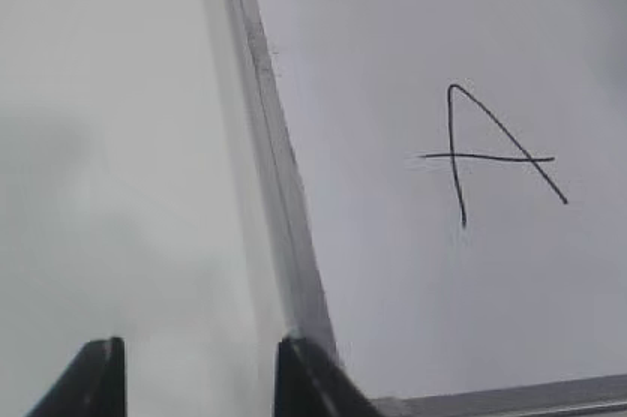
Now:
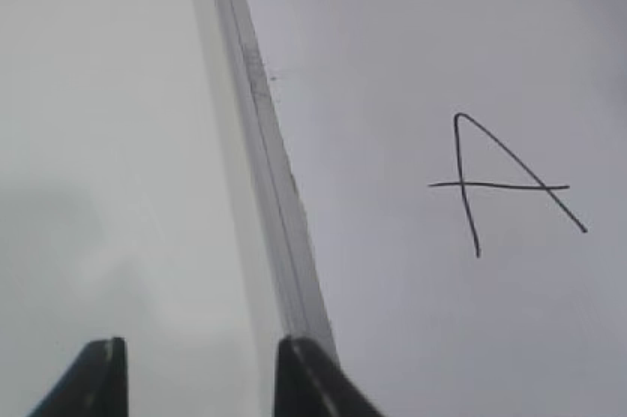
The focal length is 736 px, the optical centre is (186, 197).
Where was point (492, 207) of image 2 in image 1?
[481, 179]
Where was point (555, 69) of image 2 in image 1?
[548, 41]
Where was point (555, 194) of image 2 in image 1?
[541, 166]
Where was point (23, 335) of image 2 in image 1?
[40, 300]
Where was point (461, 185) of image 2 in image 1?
[451, 156]
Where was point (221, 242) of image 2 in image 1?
[223, 212]
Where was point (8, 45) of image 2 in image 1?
[15, 12]
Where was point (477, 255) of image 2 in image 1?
[464, 226]
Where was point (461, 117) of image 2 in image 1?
[454, 89]
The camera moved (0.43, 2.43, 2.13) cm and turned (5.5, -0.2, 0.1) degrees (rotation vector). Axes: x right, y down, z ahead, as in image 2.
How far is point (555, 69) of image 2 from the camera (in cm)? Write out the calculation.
In image 1: (548, 41)
Lens distortion: small
With the camera's turn undone = (548, 41) rotated by (-5.5, 0.2, -0.1) degrees = (545, 113)
Disparity in y = 113 − 69 = 44 px
Pixels from centre = 113 − 197 = -84 px
Depth = (focal length × move down − pixels from centre × move ahead) / disparity = (736 × 2.43 − (-84) × 2.13) / 44 = (1788.48 − (-178.92)) / 44 = 1967.4 / 44 = 44.7 cm
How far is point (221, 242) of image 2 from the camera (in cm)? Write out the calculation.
In image 1: (223, 212)
Lens distortion: small
With the camera's turn undone = (223, 212) rotated by (-5.5, 0.2, -0.1) degrees = (226, 283)
Disparity in y = 283 − 242 = 41 px
Pixels from centre = 283 − 197 = 86 px
Depth = (focal length × move down − pixels from centre × move ahead) / disparity = (736 × 2.43 − 86 × 2.13) / 41 = (1788.48 − 183.18) / 41 = 1605.3 / 41 = 39.2 cm
